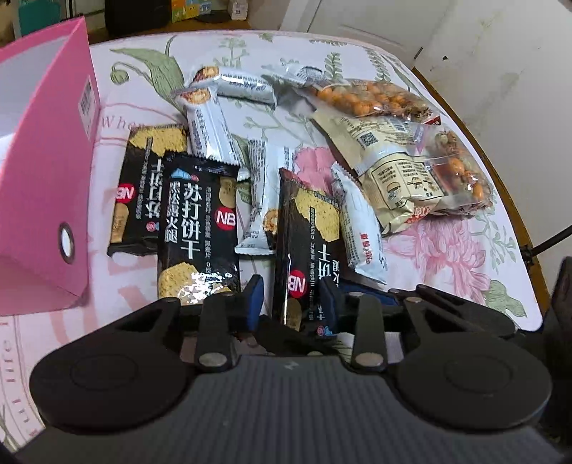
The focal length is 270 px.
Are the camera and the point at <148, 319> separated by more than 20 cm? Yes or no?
No.
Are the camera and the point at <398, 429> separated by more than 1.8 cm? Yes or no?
Yes.
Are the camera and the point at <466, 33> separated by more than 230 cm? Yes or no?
No.
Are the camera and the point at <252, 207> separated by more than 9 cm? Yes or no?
Yes.
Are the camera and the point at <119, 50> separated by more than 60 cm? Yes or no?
No.
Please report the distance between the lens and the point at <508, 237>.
312 mm.
